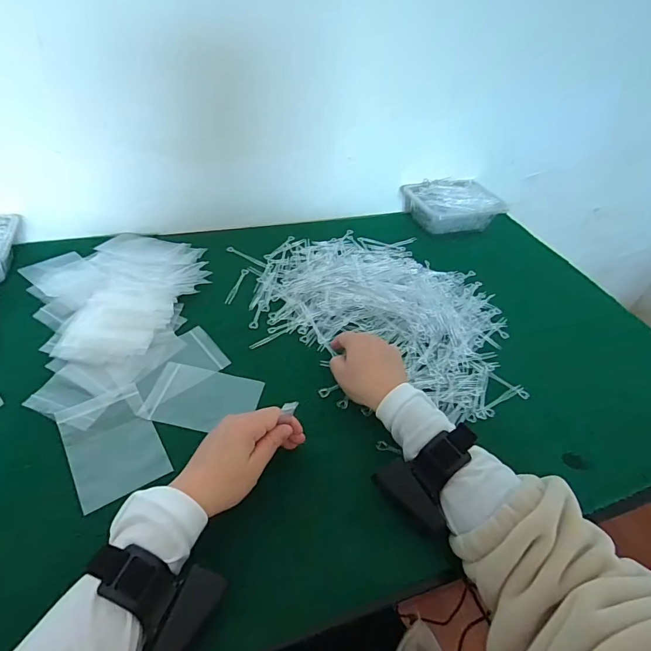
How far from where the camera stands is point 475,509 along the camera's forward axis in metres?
0.351

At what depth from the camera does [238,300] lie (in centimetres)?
59.4

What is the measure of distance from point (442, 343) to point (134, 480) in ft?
1.330

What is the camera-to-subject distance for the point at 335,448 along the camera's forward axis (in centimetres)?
48.8

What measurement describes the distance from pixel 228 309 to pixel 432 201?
43.4 centimetres

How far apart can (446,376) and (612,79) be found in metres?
1.506

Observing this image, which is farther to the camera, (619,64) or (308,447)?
(619,64)

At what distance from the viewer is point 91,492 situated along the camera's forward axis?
38.0cm

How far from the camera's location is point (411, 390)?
0.419 meters

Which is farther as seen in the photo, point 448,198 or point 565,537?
point 448,198

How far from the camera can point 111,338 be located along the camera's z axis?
0.496 metres

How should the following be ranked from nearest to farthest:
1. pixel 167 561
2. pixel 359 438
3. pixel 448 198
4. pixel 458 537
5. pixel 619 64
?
pixel 167 561
pixel 458 537
pixel 359 438
pixel 448 198
pixel 619 64

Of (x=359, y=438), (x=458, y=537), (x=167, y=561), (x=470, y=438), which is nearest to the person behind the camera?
(x=167, y=561)

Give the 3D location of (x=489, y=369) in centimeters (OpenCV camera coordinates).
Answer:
(21.7, 5.8, 53.7)

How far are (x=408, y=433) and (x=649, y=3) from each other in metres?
1.740

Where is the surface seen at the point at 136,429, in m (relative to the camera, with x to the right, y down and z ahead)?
(-0.201, 0.111, 0.432)

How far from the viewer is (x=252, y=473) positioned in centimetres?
36.3

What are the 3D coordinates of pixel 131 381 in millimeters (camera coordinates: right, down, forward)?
(-224, 65, 468)

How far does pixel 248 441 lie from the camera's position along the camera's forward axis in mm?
366

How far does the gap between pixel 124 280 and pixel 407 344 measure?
0.404m

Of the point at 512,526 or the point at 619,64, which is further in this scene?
the point at 619,64

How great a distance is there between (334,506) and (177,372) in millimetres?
246

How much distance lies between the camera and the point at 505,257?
2.918ft
